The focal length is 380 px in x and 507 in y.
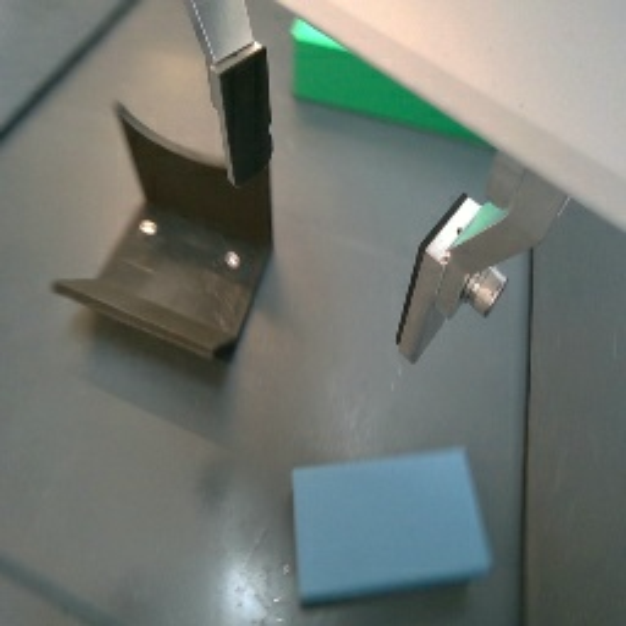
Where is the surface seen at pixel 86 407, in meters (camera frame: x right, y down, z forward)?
(-0.149, 0.048, 0.258)

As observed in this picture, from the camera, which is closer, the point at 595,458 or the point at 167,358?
the point at 595,458

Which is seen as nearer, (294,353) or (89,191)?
(294,353)

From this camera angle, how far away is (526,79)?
0.062 meters

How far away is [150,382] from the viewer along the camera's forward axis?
26.7cm

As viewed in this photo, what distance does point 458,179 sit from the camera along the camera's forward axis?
0.364m

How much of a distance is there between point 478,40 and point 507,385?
9.85 inches

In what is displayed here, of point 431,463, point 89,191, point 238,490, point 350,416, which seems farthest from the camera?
point 89,191

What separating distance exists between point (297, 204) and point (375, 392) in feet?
0.487

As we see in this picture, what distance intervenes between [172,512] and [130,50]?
40.2cm

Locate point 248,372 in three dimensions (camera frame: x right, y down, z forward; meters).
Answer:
(-0.041, 0.032, 0.272)

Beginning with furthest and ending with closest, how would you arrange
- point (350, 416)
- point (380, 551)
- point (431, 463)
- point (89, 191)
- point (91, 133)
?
point (91, 133) → point (89, 191) → point (350, 416) → point (431, 463) → point (380, 551)

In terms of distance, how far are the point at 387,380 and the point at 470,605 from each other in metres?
0.112

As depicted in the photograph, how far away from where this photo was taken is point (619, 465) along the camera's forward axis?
0.206 meters

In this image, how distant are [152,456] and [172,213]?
155 millimetres

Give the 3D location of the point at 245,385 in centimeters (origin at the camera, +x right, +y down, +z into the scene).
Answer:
(-4.2, 3.8, 26.8)

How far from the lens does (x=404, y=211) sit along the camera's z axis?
34.4 centimetres

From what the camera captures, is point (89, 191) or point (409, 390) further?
point (89, 191)

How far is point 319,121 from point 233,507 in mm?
294

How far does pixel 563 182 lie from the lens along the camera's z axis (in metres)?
0.064

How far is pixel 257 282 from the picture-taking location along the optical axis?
11.82 inches

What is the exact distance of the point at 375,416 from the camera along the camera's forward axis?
261 millimetres

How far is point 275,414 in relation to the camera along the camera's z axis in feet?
0.852
